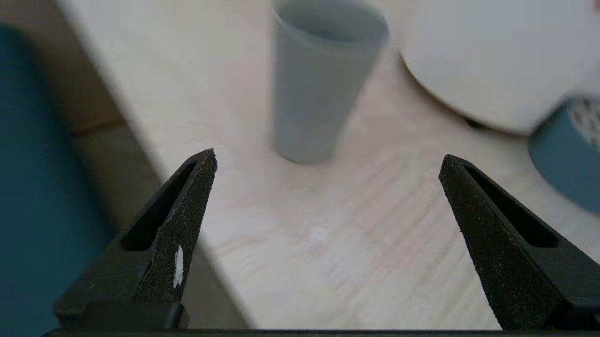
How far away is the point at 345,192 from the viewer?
9.85 inches

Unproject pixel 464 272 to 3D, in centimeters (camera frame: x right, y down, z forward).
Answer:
(12.0, 7.2, 22.1)

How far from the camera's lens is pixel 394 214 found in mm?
244

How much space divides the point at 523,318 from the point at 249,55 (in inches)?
13.79

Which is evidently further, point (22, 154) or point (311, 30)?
point (22, 154)

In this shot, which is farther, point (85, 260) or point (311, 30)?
point (85, 260)

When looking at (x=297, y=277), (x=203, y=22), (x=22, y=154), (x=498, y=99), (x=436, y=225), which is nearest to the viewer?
(x=297, y=277)

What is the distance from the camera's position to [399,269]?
0.214m

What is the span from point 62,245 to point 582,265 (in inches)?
23.33

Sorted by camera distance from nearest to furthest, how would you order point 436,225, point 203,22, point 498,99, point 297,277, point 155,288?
point 155,288, point 297,277, point 436,225, point 498,99, point 203,22

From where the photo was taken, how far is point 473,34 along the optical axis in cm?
28.0

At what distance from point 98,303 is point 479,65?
1.095 feet

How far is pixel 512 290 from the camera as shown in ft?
0.263

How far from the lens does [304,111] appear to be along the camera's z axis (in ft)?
0.703

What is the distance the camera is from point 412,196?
0.852 feet

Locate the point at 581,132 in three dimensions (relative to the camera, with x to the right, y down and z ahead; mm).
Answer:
(253, -37, 270)

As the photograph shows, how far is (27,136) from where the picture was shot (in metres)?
0.585

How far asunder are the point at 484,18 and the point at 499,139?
129 millimetres

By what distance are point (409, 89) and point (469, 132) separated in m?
0.085

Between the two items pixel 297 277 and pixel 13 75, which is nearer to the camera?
pixel 297 277

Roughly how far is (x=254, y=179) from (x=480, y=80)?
236 mm

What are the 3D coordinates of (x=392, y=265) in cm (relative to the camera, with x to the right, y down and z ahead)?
(6.6, 6.5, 21.5)

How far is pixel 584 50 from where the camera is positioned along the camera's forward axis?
0.794 ft
